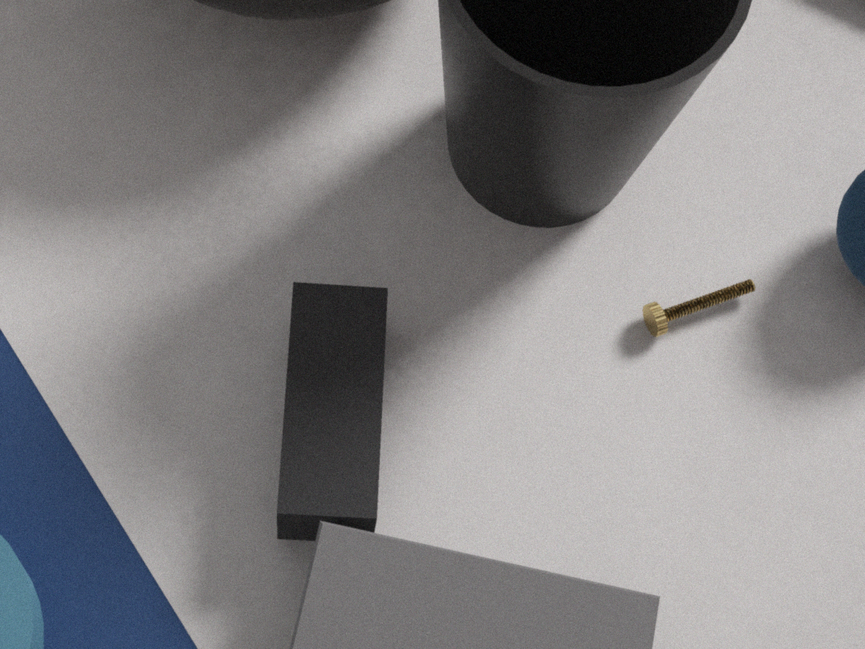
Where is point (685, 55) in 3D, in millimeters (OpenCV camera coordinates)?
(67, -72, 435)

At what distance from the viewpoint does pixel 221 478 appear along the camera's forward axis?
437 mm

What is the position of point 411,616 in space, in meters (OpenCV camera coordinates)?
(-0.005, 0.071, 0.399)

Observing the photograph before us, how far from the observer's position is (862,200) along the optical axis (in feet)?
1.47

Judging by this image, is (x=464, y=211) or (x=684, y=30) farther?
(x=464, y=211)

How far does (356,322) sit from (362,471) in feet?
0.13

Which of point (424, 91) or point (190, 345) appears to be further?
point (424, 91)

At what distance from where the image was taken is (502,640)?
0.40 metres

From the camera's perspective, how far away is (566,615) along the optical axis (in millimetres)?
402

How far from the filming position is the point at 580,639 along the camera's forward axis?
0.40m

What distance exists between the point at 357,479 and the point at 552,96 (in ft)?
0.35

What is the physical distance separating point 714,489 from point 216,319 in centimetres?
14.5

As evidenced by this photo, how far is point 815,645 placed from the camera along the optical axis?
0.43 m

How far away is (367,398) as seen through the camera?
0.42 metres

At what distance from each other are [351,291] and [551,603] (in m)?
0.10

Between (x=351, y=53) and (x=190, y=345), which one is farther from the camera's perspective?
(x=351, y=53)

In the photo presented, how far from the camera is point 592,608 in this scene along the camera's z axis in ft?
1.32
